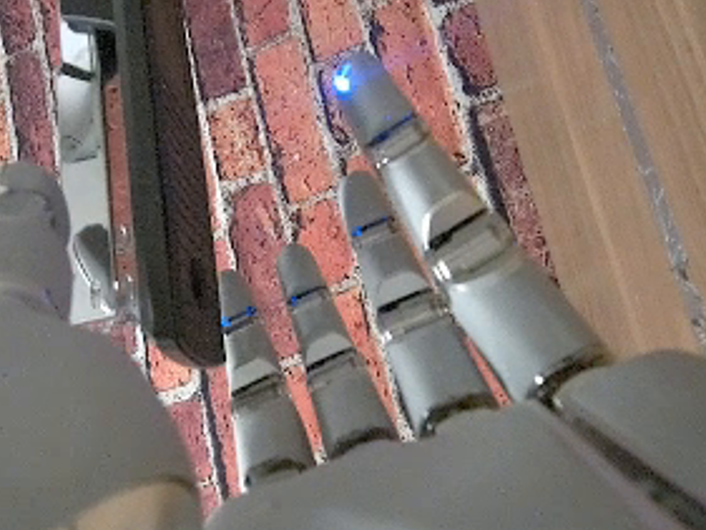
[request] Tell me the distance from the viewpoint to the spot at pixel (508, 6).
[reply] 49.4 centimetres
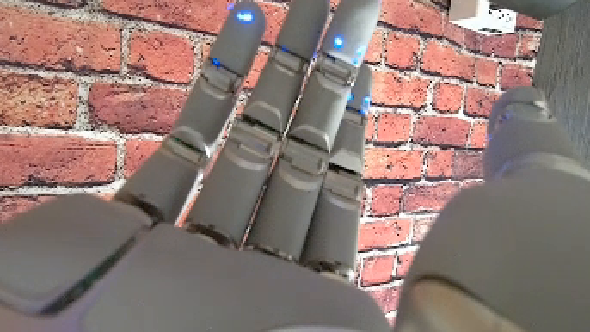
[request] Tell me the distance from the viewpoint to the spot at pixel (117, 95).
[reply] 51.1 centimetres
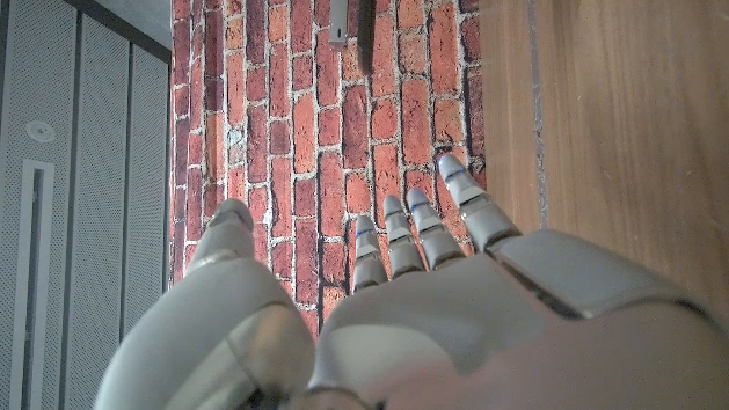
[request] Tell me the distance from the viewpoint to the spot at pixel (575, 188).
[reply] 21.6 centimetres
